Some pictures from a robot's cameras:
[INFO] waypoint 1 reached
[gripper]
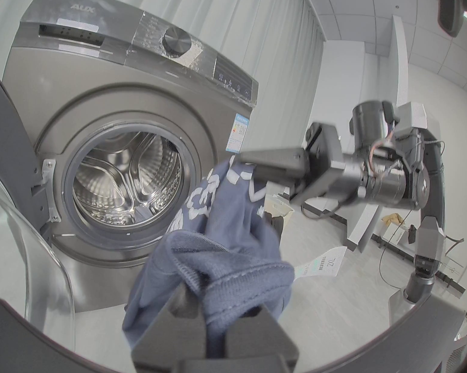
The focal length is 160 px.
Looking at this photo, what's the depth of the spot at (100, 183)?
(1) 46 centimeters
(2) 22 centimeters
1
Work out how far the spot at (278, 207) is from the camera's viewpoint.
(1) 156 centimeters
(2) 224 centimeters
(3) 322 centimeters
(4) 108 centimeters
4
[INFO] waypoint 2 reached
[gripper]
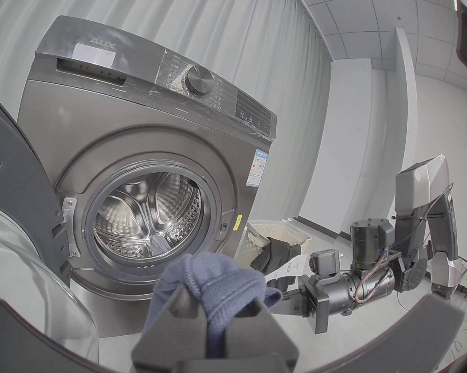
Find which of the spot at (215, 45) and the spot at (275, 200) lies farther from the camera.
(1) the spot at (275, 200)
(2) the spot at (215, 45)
1
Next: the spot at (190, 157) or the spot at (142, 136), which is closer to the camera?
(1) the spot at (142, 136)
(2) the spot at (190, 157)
1
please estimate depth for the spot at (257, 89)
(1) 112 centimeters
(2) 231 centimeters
1
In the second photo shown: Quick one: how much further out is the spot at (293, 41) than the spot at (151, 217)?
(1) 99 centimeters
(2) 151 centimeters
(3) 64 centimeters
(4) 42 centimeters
3
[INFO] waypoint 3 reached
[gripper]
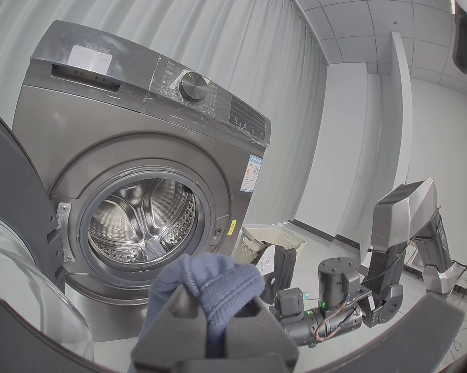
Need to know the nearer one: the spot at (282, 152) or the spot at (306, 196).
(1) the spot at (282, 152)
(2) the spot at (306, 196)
1
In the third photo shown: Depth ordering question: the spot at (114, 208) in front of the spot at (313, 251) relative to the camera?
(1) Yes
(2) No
1
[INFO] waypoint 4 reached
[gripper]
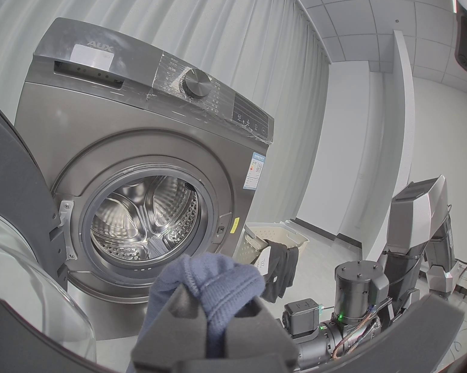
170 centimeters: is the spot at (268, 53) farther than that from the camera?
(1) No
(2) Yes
1
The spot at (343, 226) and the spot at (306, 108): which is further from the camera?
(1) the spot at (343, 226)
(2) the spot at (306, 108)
1
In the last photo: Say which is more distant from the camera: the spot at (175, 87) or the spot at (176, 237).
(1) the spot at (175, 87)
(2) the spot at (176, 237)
2
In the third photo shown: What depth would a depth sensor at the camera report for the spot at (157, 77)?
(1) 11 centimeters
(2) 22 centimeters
2
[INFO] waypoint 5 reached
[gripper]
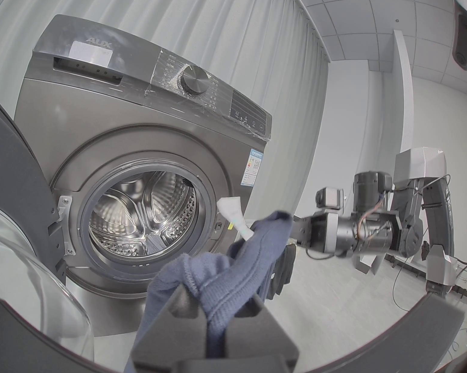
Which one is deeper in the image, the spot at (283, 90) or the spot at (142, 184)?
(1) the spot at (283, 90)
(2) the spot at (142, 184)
1
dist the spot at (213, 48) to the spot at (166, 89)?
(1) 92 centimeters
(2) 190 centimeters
1
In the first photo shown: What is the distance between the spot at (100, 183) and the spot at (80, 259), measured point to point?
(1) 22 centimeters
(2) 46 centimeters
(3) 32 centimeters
3
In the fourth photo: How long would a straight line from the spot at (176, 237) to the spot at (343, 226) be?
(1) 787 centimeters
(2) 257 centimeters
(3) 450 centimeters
2
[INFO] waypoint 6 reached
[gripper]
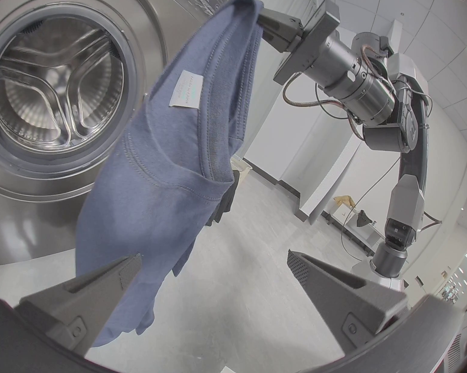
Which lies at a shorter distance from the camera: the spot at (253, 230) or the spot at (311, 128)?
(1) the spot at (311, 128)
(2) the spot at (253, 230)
2
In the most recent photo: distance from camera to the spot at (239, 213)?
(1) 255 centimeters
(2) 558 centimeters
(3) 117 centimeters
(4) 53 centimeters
3
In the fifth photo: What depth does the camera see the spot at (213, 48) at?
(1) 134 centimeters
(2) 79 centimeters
2
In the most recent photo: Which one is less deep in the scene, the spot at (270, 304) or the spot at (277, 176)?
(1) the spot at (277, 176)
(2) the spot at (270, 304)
2
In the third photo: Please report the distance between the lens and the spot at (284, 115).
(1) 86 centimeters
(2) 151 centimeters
2
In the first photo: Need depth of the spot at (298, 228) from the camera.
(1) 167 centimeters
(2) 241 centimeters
1
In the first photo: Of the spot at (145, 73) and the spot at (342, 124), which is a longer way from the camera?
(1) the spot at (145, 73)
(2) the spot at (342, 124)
2
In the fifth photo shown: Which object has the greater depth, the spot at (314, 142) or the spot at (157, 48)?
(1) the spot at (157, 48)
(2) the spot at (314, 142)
2
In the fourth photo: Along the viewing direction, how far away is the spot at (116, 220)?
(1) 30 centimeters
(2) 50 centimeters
2
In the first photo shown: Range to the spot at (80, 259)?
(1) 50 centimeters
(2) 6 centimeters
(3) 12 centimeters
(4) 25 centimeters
4
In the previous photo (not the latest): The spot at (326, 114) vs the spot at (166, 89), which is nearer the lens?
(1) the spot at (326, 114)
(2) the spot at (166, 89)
2
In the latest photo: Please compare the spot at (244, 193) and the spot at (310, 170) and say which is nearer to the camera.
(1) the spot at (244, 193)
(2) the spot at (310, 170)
1
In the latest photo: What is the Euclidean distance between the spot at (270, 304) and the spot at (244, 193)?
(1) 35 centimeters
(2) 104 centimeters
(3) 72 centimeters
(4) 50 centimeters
2
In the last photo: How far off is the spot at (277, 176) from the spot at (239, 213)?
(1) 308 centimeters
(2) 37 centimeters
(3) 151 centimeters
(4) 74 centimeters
3
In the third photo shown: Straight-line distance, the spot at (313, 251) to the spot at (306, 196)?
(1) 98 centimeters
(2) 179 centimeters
1
